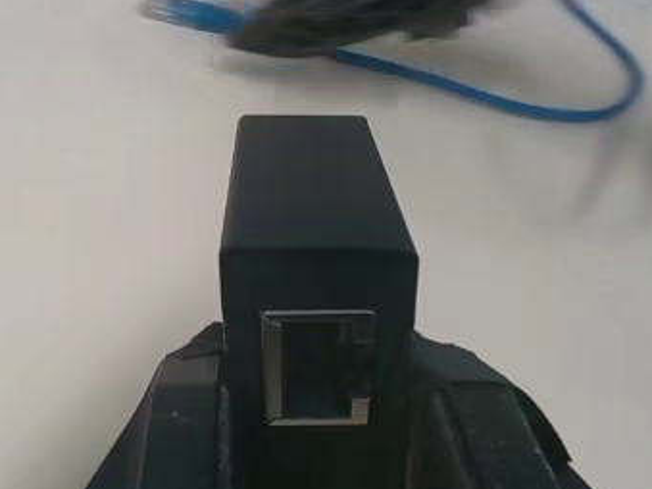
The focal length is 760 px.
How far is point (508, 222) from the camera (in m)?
0.273
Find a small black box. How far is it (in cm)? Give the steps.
Location: (318, 266)
Opposite edges: (227, 378), (401, 378)
Size in pixels = 401 − 227 = 174 px
True size ≈ 1.8 cm
Distance = focal length × true size / size in pixels = 760 × 1.8 / 174 = 7.9 cm
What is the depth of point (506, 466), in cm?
6.6
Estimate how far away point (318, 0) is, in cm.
27.3
